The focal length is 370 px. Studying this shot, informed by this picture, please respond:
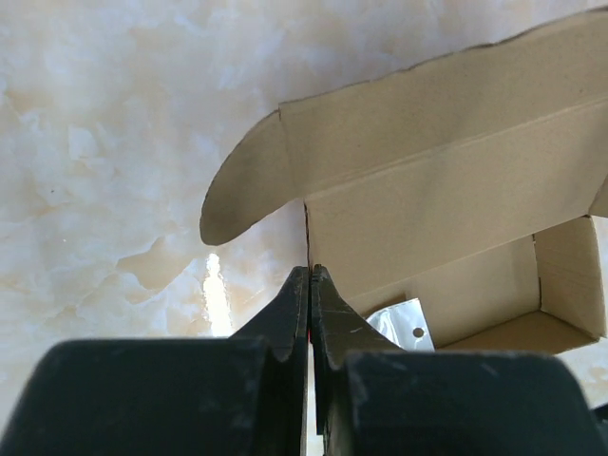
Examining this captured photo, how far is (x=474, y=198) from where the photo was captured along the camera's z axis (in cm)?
17.6

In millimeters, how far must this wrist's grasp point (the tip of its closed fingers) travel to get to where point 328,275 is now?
18

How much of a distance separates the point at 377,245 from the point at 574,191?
0.378 ft

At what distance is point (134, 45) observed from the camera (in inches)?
7.86

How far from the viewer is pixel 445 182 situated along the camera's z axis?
0.532 feet

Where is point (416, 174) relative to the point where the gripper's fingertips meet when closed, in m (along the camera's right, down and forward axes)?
(0.044, -0.042, 0.004)

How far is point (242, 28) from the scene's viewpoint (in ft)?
0.704

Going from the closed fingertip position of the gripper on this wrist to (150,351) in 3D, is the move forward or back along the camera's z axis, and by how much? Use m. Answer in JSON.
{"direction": "back", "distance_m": 0.115}

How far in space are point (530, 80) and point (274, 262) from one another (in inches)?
6.80

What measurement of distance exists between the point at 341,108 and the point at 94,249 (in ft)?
0.562

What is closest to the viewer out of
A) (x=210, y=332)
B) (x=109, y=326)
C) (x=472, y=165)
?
(x=472, y=165)

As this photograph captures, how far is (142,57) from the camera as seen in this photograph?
20.2 cm

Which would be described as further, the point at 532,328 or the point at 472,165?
the point at 532,328

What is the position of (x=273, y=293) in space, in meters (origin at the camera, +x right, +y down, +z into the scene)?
(-0.024, 0.044, 0.253)

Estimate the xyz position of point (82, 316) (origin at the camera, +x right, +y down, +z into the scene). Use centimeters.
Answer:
(-13.5, 5.3, 21.9)

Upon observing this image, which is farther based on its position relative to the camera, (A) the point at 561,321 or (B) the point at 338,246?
(A) the point at 561,321

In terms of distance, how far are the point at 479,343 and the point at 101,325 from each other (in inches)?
10.50

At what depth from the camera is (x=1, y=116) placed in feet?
0.618

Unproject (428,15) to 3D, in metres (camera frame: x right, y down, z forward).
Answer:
(0.081, -0.143, 0.247)

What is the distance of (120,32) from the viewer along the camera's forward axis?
19.7cm

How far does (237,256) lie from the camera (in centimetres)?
24.0

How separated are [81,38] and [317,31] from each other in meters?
0.132

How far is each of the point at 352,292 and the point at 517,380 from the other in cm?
17.2

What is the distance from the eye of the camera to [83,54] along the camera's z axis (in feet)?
0.635

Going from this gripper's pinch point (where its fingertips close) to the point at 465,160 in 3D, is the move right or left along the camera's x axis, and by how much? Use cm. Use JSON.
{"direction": "right", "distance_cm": 6.5}

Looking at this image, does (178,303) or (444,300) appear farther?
(444,300)

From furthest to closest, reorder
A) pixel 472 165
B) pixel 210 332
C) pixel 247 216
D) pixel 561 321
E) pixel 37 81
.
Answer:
1. pixel 561 321
2. pixel 210 332
3. pixel 37 81
4. pixel 472 165
5. pixel 247 216
